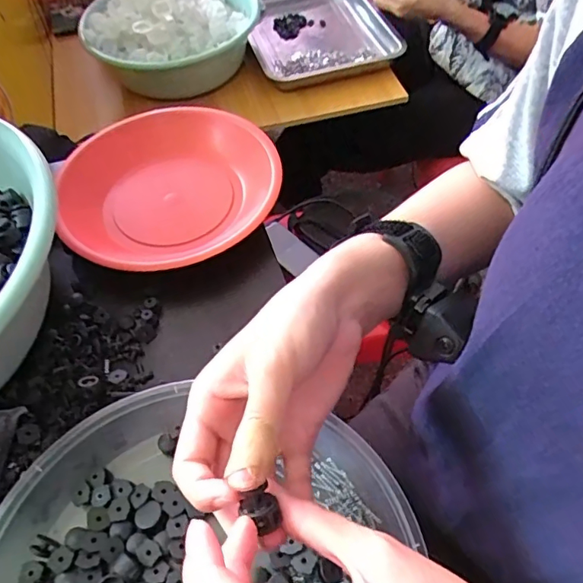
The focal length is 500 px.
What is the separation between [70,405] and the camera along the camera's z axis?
343 millimetres

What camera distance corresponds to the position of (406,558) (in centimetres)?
18.7

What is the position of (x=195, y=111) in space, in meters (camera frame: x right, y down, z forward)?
(-0.093, -0.172, 0.493)

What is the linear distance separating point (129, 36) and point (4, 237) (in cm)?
69.5

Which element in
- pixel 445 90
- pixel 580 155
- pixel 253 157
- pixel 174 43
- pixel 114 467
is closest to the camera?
pixel 580 155

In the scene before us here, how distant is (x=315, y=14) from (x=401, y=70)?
8.93 inches

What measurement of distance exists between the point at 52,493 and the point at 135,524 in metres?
0.064

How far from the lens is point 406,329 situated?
0.321 meters

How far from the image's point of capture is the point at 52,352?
0.362 metres

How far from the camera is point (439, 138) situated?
4.100 feet

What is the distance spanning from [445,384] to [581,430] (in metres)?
0.090

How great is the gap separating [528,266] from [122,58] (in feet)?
2.862

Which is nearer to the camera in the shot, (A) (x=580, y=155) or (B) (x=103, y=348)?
(A) (x=580, y=155)

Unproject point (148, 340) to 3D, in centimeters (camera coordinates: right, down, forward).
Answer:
(-10.7, 3.7, 37.3)

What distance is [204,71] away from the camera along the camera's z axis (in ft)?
2.862

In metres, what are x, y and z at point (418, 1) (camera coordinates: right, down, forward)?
(0.225, -0.516, 0.926)

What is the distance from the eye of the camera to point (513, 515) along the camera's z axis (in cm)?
24.7

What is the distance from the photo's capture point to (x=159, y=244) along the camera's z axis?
1.422 feet

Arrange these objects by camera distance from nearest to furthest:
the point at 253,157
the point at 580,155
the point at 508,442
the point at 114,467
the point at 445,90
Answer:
the point at 580,155 → the point at 508,442 → the point at 114,467 → the point at 253,157 → the point at 445,90

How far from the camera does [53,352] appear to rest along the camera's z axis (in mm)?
362

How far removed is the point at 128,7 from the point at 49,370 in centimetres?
76.5

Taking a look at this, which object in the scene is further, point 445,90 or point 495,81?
point 445,90

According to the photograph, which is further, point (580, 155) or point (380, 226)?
point (380, 226)
